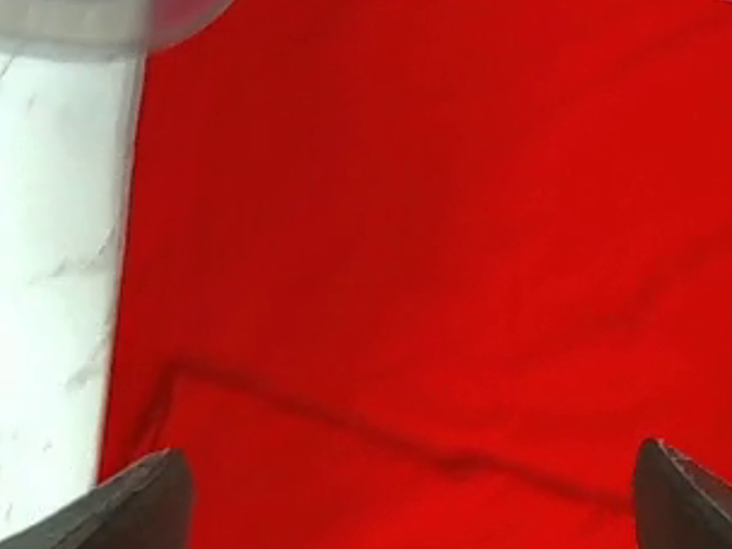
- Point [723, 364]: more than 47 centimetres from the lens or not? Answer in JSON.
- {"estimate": false}
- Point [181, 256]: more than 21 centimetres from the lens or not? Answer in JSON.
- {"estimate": true}
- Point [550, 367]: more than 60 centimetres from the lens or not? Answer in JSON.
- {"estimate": false}
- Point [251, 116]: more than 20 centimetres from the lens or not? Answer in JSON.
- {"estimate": true}
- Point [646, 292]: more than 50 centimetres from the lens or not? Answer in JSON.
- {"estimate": false}
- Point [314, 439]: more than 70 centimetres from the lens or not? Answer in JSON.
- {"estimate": false}
